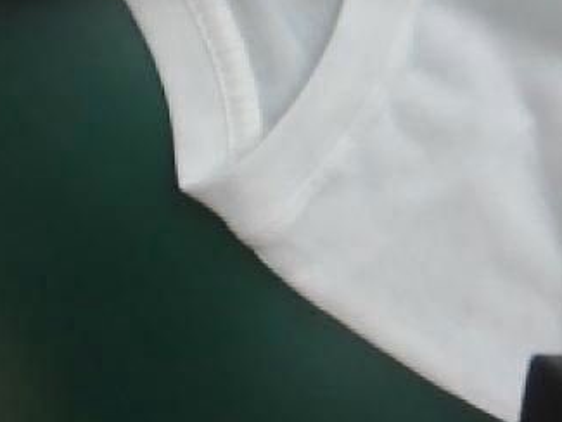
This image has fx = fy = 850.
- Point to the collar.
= 301,156
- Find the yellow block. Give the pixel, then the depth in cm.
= yellow block not visible
